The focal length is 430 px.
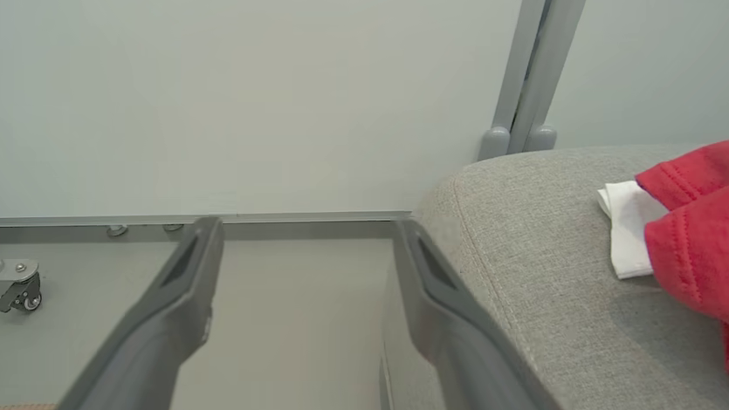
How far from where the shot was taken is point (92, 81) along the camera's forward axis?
0.544 m

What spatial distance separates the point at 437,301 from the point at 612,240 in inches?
9.60

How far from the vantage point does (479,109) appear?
0.653m

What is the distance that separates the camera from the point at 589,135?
700 millimetres

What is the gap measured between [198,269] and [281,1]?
0.519m

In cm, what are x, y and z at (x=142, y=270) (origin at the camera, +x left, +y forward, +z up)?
(38.4, 69.7, -11.7)

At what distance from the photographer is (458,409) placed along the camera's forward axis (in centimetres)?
7.4

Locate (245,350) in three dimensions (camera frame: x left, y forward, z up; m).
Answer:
(0.168, 0.595, -0.209)

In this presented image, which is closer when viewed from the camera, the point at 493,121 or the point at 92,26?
the point at 92,26

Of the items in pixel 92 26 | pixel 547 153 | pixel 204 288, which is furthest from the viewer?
pixel 92 26

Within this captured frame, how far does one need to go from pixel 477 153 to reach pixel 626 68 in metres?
0.221

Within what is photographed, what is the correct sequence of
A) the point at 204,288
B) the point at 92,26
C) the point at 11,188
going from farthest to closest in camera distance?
the point at 11,188, the point at 92,26, the point at 204,288

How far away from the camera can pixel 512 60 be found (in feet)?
2.017

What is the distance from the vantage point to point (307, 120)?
627 millimetres

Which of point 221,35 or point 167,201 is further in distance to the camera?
point 167,201

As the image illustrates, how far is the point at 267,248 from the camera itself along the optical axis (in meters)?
0.764

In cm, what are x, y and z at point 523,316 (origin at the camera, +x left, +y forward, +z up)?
(-9.3, 27.3, -6.6)

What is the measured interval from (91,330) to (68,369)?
67mm

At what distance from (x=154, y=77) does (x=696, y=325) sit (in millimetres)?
604

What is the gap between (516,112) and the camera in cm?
67.0

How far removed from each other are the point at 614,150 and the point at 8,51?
2.369 feet

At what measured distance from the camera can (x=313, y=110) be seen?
61.9cm

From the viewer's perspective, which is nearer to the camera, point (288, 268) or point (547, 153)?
point (547, 153)
